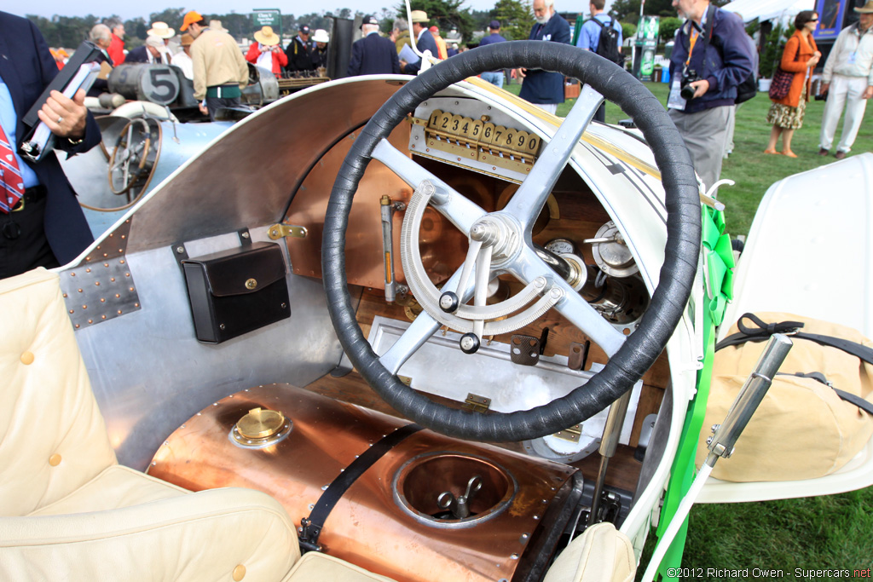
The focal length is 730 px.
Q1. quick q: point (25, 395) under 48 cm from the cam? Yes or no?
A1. no

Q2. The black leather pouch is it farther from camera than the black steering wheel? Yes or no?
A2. yes

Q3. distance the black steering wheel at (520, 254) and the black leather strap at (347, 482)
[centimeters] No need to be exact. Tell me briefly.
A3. About 40 cm.

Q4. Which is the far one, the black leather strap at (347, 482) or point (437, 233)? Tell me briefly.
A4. I'd go with point (437, 233).

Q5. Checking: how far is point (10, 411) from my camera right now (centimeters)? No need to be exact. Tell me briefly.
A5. That's 84 cm.

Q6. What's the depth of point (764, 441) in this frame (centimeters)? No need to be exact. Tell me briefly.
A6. It's roughly 88 cm from the lens.

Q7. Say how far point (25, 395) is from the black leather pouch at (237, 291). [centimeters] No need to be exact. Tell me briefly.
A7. Somewhere around 38 cm.

